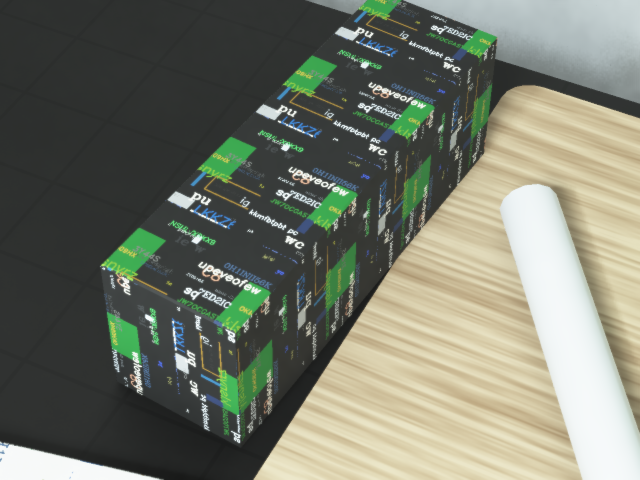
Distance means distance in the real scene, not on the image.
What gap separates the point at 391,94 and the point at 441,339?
3.93 inches

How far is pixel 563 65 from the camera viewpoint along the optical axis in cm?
111.0

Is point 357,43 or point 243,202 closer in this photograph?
point 243,202

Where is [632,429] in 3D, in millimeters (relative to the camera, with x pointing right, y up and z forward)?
(113, -68, 553)

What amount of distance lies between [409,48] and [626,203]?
0.120 meters

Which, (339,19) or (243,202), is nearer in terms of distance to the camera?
(243,202)

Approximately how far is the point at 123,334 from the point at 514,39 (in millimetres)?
613

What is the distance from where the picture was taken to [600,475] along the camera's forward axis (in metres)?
0.541

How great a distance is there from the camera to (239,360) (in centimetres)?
53.9

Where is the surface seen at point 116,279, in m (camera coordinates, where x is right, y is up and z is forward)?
(-0.073, -0.014, 0.547)

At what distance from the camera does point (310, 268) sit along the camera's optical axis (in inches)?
22.11

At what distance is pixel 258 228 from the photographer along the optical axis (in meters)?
0.559

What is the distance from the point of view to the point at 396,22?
2.109ft

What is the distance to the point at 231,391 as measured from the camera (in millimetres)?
552

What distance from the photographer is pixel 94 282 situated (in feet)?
2.074

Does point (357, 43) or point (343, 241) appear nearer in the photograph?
point (343, 241)

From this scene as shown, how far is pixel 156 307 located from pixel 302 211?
2.59 inches

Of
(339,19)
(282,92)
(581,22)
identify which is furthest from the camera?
(581,22)

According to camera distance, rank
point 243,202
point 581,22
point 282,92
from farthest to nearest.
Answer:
1. point 581,22
2. point 282,92
3. point 243,202

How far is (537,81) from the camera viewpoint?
722mm

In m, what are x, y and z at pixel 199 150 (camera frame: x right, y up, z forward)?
(-0.054, 0.040, 0.687)

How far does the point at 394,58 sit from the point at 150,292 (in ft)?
0.512

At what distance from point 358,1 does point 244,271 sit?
0.645m
